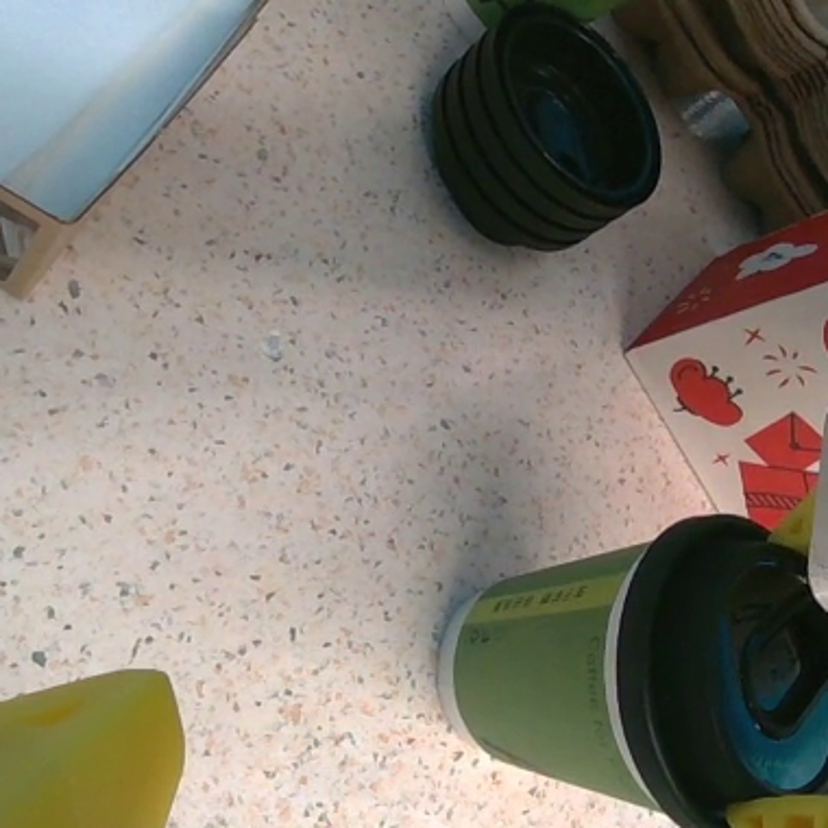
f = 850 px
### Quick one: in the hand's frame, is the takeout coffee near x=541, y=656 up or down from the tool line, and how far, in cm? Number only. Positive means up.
-10.0

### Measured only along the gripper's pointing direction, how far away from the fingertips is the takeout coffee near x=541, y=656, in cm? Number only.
11.5

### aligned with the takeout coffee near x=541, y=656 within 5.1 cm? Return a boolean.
false

